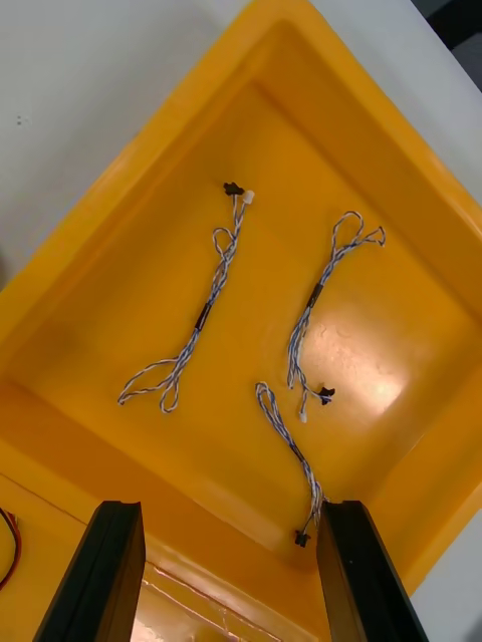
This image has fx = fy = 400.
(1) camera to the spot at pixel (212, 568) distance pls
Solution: 25.6cm.
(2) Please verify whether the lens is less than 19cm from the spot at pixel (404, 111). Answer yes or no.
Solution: No.
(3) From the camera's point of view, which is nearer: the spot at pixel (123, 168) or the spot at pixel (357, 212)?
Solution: The spot at pixel (123, 168).
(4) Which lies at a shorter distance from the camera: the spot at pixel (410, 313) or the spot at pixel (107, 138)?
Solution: The spot at pixel (107, 138).
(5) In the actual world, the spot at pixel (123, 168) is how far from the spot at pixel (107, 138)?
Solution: 7.7cm.
